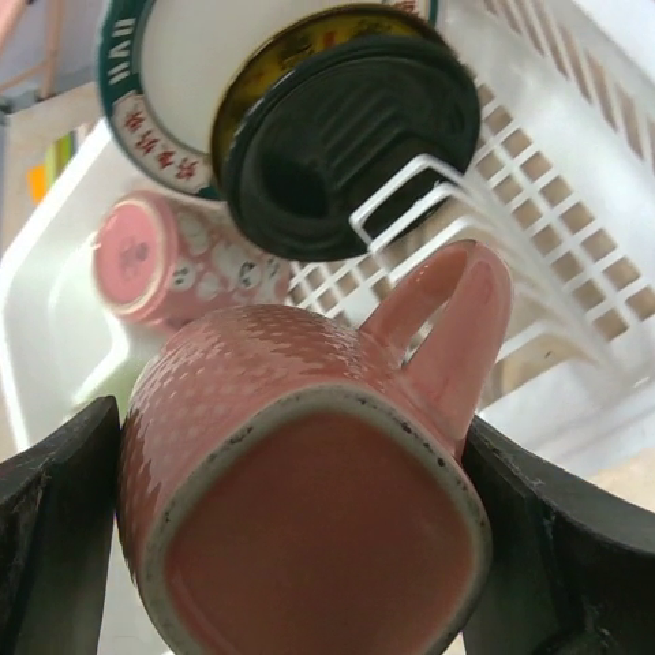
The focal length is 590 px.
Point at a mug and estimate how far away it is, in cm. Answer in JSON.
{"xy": [180, 269], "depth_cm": 36.0}
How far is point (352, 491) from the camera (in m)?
0.094
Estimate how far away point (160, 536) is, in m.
0.091
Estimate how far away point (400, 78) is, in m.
0.293
